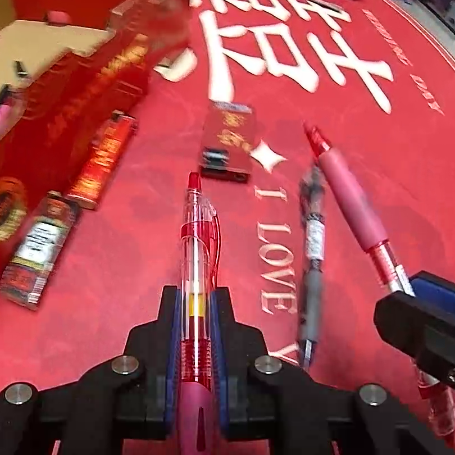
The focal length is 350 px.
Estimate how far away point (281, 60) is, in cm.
30.7
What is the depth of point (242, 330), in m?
0.094
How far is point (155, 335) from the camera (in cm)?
9.2
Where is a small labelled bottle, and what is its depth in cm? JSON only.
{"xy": [42, 247], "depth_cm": 17.7}
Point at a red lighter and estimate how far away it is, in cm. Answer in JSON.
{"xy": [104, 160], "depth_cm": 21.3}
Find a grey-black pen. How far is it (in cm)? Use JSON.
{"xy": [312, 244], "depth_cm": 18.8}
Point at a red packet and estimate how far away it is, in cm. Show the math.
Location: (229, 146)
Opposite edges: (202, 136), (255, 145)
Size in pixels = sqrt((255 - 202)^2 + (145 - 136)^2) = 54 px
Physical size ≈ 3.6 cm
Distance from the camera = focal length * physical size / size in pixels = 350 * 3.6 / 54 = 23.3 cm
